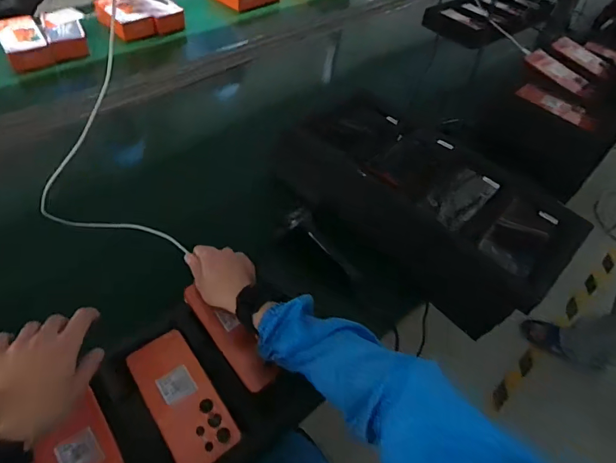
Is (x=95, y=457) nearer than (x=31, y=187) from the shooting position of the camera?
Yes

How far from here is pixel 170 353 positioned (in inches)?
22.56

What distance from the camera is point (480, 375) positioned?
4.117ft

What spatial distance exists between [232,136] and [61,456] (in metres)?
1.810

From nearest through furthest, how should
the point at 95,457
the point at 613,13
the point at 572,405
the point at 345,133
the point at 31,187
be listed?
the point at 95,457
the point at 345,133
the point at 31,187
the point at 572,405
the point at 613,13

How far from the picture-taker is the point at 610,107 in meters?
0.989

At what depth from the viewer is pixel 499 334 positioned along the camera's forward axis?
127.8cm

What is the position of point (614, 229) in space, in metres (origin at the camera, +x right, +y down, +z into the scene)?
(1.290, -0.014, 1.905)

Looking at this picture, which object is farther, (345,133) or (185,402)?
(345,133)

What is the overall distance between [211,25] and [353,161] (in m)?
1.039

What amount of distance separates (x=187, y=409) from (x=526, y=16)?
1.571 m

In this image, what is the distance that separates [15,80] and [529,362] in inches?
69.59

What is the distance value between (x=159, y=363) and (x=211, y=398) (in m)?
0.085

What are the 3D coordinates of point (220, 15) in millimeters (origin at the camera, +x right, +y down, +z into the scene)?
(-322, -790, 1490)

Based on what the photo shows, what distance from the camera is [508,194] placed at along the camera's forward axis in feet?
2.600

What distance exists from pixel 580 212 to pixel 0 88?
2227 mm

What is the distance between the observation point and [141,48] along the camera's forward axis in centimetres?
126.5

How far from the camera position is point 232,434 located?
51.9cm

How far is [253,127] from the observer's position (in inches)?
82.35

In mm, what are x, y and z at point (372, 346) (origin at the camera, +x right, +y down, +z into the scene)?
(68, 121, 476)

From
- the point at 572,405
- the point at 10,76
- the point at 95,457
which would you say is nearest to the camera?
the point at 95,457

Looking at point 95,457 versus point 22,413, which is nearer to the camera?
point 22,413

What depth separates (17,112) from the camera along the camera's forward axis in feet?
3.721
